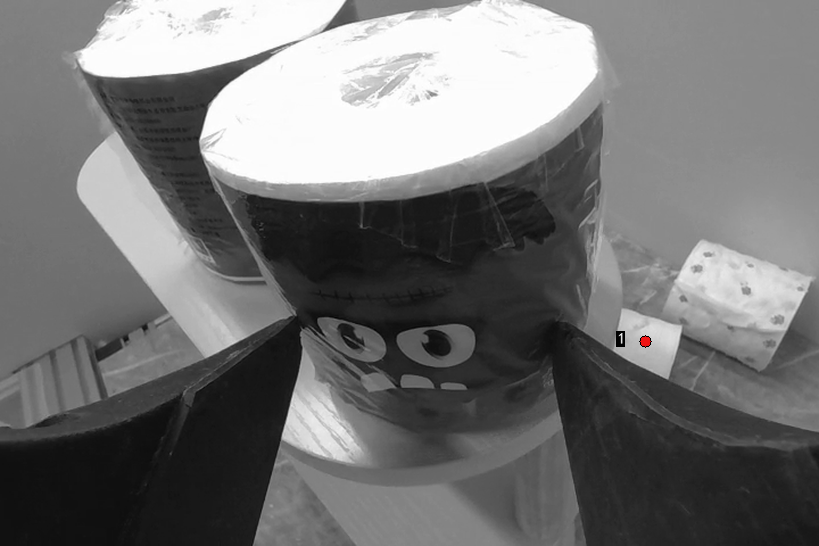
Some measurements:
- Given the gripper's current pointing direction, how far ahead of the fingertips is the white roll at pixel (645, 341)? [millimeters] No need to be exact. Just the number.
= 180
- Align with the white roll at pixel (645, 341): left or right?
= right
